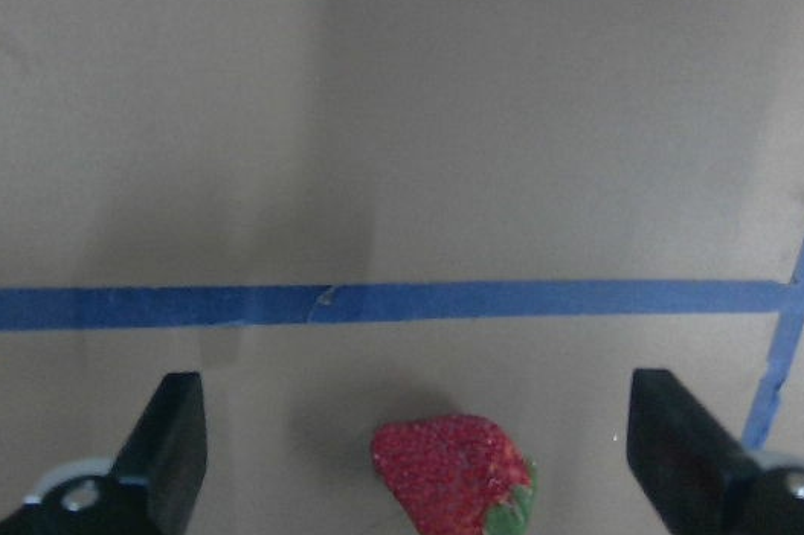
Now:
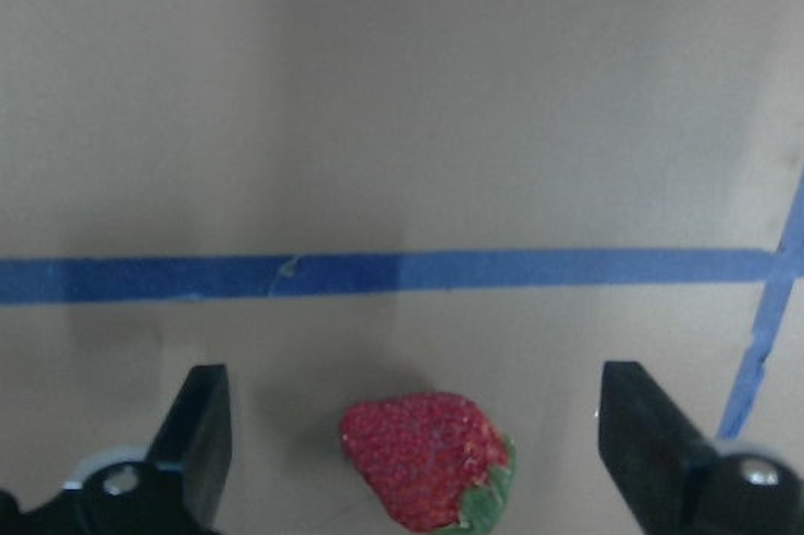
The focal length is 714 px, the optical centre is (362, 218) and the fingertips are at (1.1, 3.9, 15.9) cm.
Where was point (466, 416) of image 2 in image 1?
[490, 439]
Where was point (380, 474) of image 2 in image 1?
[409, 492]
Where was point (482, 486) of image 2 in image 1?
[505, 505]
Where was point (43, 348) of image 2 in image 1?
[100, 368]
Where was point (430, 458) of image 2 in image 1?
[457, 477]
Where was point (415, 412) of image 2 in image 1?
[442, 433]
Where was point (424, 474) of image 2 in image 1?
[451, 493]
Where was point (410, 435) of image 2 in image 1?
[437, 455]
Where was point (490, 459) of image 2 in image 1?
[513, 479]
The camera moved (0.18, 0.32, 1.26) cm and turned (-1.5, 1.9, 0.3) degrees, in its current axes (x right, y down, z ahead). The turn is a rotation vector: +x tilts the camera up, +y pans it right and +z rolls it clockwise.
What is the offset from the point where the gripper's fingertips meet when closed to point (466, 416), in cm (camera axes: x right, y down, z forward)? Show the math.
Match in image 1: (490, 439)
Lens distortion: small
Corrected for the turn = (490, 439) rotated by (1.5, -1.9, -0.3) degrees = (466, 417)
Disparity in y = 417 − 416 = 1 px, too small to triangulate
Depth by eye ≈ 15.9 cm
Right of the camera = (x − centre x) × depth / focal length = (466 − 362) × 15.9 / 714 = 2.3 cm
Down from the camera = (y − centre y) × depth / focal length = (416 − 218) × 15.9 / 714 = 4.4 cm
From the fingertips = (right, down, depth) − fingertips = (2.3, 4.4, 15.9) − (1.1, 3.9, 15.9) = (1.2, 0.5, 0.0) cm
If I closed now, would that point be between the fingertips? yes
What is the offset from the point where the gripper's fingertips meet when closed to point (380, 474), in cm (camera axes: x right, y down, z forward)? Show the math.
Match in image 1: (409, 492)
Lens distortion: small
Corrected for the turn = (409, 492) rotated by (1.5, -1.9, -0.3) degrees = (386, 470)
Disparity in x = 386 − 380 = 6 px, too small to triangulate
Depth by eye ≈ 15.7 cm
Right of the camera = (x − centre x) × depth / focal length = (380 − 362) × 15.7 / 714 = 0.4 cm
Down from the camera = (y − centre y) × depth / focal length = (474 − 218) × 15.7 / 714 = 5.6 cm
From the fingertips = (right, down, depth) − fingertips = (0.4, 5.6, 15.7) − (1.1, 3.9, 15.9) = (-0.7, 1.7, -0.2) cm
If I closed now, would that point be between the fingertips? maybe
